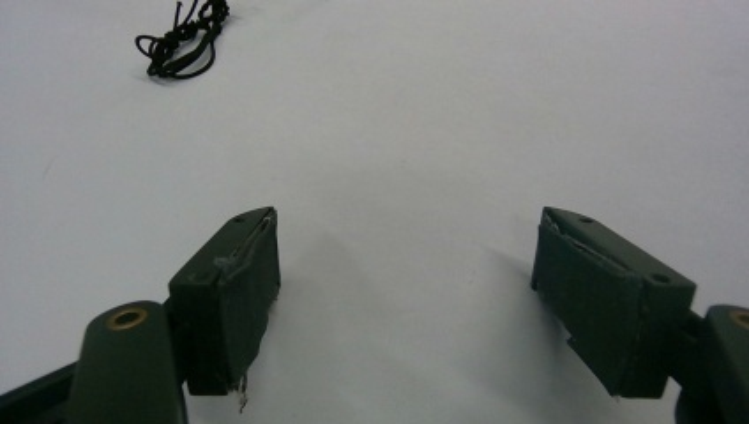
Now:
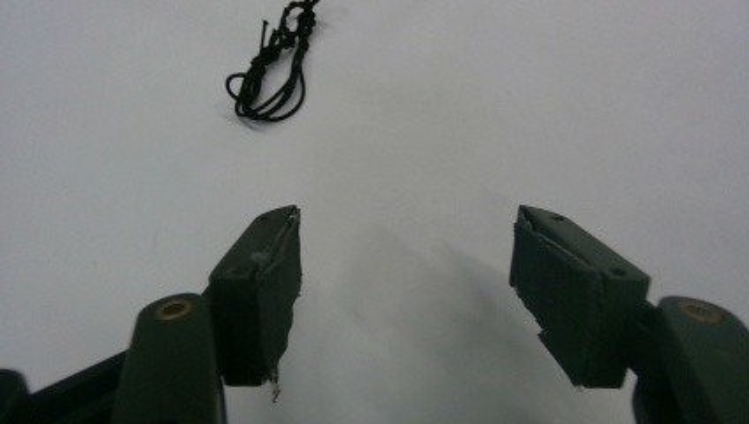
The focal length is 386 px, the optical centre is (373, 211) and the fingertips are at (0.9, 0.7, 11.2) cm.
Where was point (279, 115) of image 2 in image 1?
[189, 74]
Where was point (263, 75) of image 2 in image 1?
[177, 48]
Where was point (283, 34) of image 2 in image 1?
[199, 20]
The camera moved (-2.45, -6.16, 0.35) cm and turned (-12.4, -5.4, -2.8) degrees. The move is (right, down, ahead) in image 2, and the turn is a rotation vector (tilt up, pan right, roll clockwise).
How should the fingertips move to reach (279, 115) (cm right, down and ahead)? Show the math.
In image 1: (189, 74)
Lens distortion: small
With the camera's turn undone = (189, 74) rotated by (12.4, 5.4, 2.8) degrees = (224, -30)
Parallax in y = -30 − 115 = -145 px
Pixels from centre = -30 − 211 = -241 px
Depth = (focal length × move down − pixels from centre × move ahead) ÷ parallax = (386 × (-6.16) − (-241) × 0.35) ÷ (-145) = (-2377.76 − (-84.35)) ÷ (-145) = -2293.41 ÷ (-145) = 15.8 cm
Right of the camera = (x − centre x) × depth ÷ focal length = (279 − 373) × 15.8 ÷ 386 = -3.8 cm
Down from the camera = (y − centre y) × depth ÷ focal length = (115 − 211) × 15.8 ÷ 386 = -3.9 cm
From the fingertips = (right, down, depth) − fingertips = (-3.8, -3.9, 15.8) − (0.9, 0.7, 11.2) = (-4.7, -4.6, 4.6) cm
Between the fingers? no
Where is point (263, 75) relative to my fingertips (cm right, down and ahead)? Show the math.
In image 1: (177, 48)
Lens distortion: small
With the camera's turn undone = (177, 48) rotated by (12.4, 5.4, 2.8) degrees = (210, -62)
Parallax in y = -62 − 75 = -137 px
Pixels from centre = -62 − 211 = -273 px
Depth = (focal length × move down − pixels from centre × move ahead) ÷ parallax = (386 × (-6.16) − (-273) × 0.35) ÷ (-137) = (-2377.76 − (-95.55)) ÷ (-137) = -2282.21 ÷ (-137) = 16.7 cm
Right of the camera = (x − centre x) × depth ÷ focal length = (263 − 373) × 16.7 ÷ 386 = -4.8 cm
Down from the camera = (y − centre y) × depth ÷ focal length = (75 − 211) × 16.7 ÷ 386 = -5.9 cm
From the fingertips = (right, down, depth) − fingertips = (-4.8, -5.9, 16.7) − (0.9, 0.7, 11.2) = (-5.7, -6.6, 5.5) cm
Between the fingers? no
